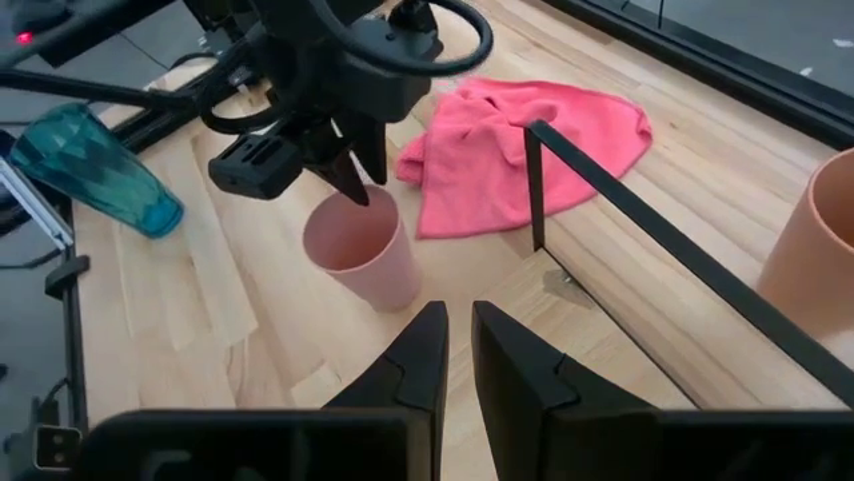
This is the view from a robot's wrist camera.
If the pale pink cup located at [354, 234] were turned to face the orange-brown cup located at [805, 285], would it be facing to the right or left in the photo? right
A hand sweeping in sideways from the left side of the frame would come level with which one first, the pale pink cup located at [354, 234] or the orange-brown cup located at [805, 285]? the pale pink cup
